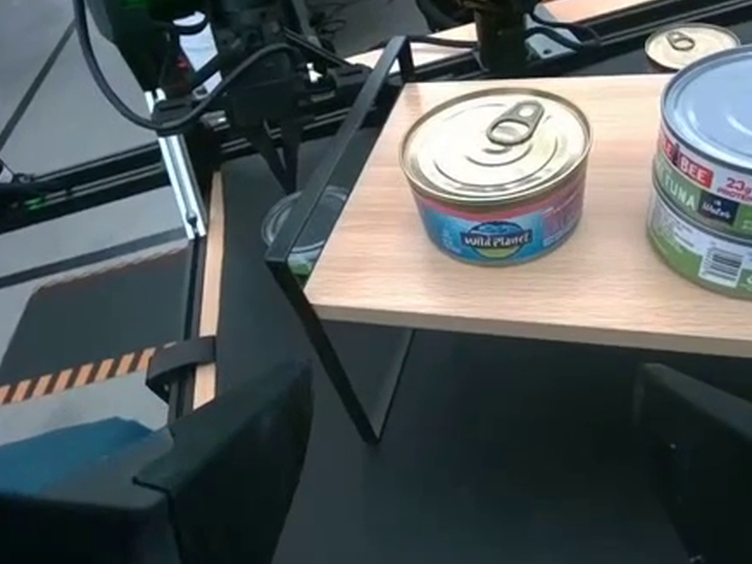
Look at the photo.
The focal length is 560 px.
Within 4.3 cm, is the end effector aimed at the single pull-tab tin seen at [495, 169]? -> Yes.
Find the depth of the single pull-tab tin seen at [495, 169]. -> 24.2 cm.
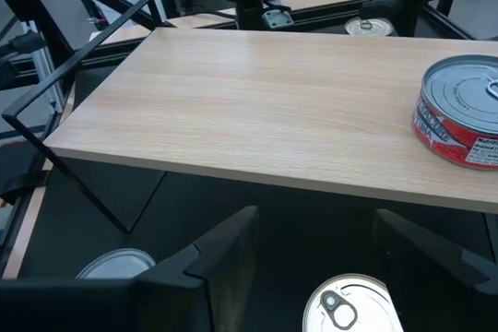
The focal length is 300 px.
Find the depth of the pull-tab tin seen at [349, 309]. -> 24.4 cm.
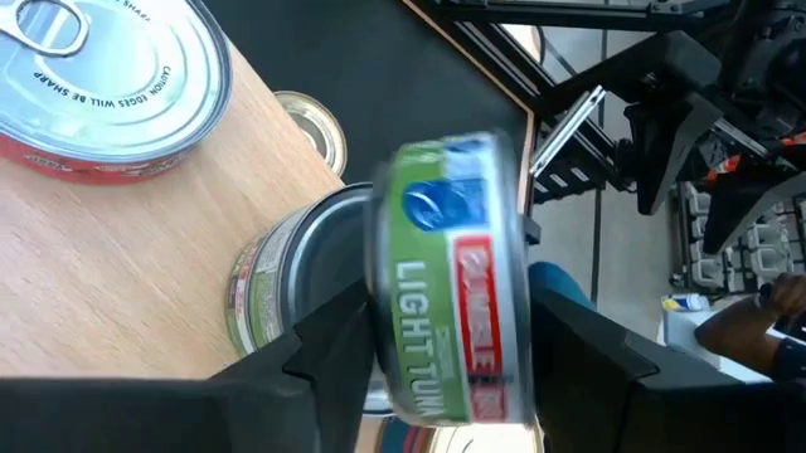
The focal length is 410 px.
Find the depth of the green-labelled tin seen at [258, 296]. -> 14.9 cm.
